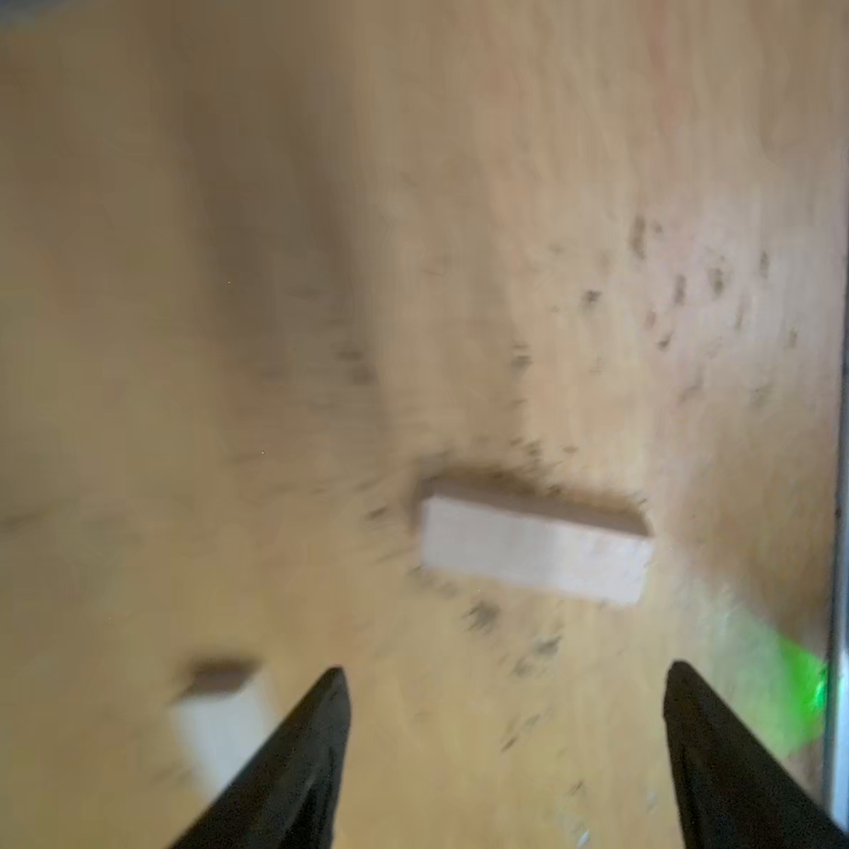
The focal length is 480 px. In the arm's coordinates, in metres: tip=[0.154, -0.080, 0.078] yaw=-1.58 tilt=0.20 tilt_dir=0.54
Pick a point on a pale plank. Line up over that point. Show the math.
Pale plank: at (533, 548)
Spot straight below the gripper: (517, 537)
Offset right in the picture ≈ 0.005 m
Offset up in the picture ≈ -0.003 m
Picture right, in the arm's axes = (cos(yaw), sin(yaw)) = (cos(-1.58), sin(-1.58)) = (-0.009, -1.000)
Picture up, in the arm's axes = (-sin(yaw), cos(yaw)) = (1.000, -0.009)
Move = offset right × picture right + offset up × picture up = 0.005 × (-0.009, -1.000) + (-0.003) × (1.000, -0.009) = (-0.003, -0.005) m
Target = tip + move = (0.154, -0.080) + (-0.003, -0.005) = (0.151, -0.085) m
Length of the move = √((-0.003)² + (-0.005)²) = 0.006 m
Lined up before the move (within 0.02 m)? 0.006 < 0.02, so yes
